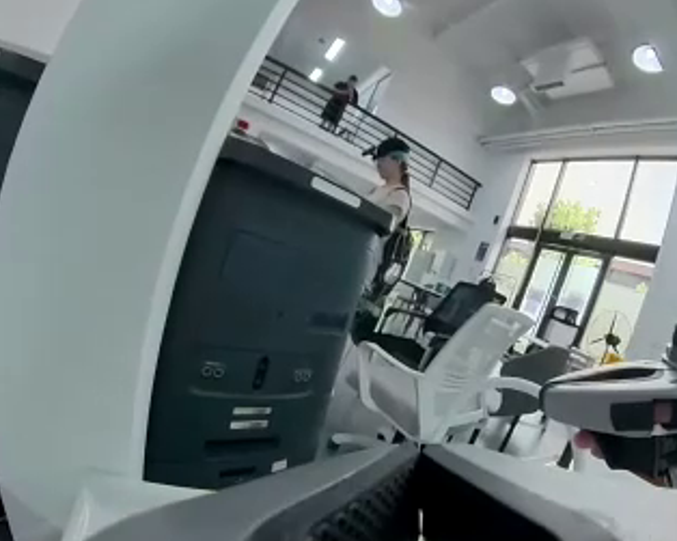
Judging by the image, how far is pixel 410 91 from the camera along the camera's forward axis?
5.854m

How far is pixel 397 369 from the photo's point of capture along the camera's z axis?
1.106 meters

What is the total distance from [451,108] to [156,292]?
718.5cm

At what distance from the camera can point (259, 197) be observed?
0.667 meters

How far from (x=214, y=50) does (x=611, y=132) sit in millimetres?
6160

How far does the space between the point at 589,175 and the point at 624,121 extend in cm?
138.4

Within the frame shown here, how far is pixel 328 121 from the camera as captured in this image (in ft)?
19.160

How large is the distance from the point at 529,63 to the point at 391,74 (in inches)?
99.47

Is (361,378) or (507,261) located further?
(507,261)

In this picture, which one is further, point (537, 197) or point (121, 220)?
point (537, 197)

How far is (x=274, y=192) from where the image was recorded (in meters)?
0.677

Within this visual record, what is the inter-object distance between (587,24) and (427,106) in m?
3.310

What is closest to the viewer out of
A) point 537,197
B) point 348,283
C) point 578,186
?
point 348,283

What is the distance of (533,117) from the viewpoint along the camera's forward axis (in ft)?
17.838

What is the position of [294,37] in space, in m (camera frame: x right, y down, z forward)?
(-0.926, -4.071, 5.193)

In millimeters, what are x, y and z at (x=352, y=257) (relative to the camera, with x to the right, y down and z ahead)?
(35, -34, 838)

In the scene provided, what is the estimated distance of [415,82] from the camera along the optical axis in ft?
19.038

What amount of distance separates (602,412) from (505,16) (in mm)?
6202

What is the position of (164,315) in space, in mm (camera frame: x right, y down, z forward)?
(-303, 75, 552)

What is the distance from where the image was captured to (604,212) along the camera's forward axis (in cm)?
438.2

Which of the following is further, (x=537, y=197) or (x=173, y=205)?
(x=537, y=197)

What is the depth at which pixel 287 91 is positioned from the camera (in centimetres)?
543.5

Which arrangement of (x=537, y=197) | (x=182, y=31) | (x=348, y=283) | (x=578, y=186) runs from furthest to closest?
(x=537, y=197) → (x=578, y=186) → (x=348, y=283) → (x=182, y=31)
